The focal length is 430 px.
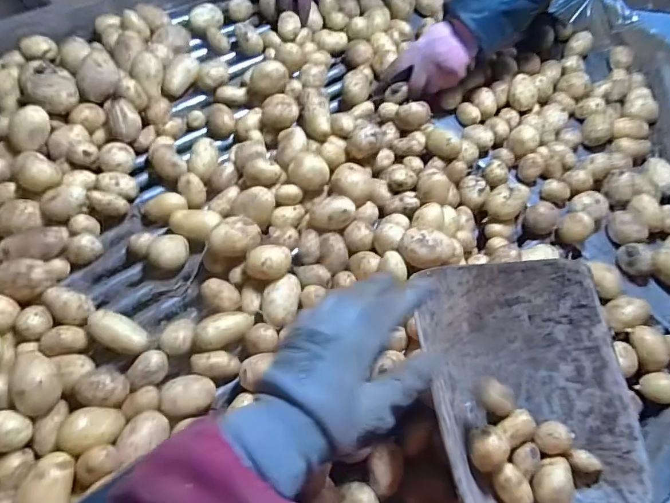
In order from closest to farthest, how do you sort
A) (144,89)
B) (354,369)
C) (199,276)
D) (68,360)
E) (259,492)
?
(259,492) → (354,369) → (68,360) → (199,276) → (144,89)

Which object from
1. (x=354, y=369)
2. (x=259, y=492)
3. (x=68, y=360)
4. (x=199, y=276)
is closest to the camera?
(x=259, y=492)

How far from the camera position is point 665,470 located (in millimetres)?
431

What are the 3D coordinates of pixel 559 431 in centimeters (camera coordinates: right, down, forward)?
(20.4, 16.3, 39.1)

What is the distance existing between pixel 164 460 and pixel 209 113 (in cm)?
51.8

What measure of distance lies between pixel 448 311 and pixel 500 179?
0.306 m

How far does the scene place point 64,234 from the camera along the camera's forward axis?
1.727ft

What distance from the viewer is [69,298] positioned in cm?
46.7

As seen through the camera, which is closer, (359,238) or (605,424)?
(605,424)

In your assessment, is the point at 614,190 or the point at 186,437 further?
the point at 614,190

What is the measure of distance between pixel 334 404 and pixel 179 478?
98 millimetres

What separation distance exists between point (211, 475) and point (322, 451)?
0.069 m

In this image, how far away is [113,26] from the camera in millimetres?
693

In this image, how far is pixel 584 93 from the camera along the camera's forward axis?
74.9 cm

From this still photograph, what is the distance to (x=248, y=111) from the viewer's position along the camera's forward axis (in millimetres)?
649

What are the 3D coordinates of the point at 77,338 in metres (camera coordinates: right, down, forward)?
(-0.278, 0.094, 0.465)

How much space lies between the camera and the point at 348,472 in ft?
1.364

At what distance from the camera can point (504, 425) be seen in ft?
1.275

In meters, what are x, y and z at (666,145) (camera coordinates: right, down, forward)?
(0.554, -0.177, 0.719)

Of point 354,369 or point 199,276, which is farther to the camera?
point 199,276

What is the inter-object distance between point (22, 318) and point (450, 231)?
0.499m

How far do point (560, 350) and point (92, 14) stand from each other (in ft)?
2.708

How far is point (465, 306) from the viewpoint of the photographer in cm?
40.4
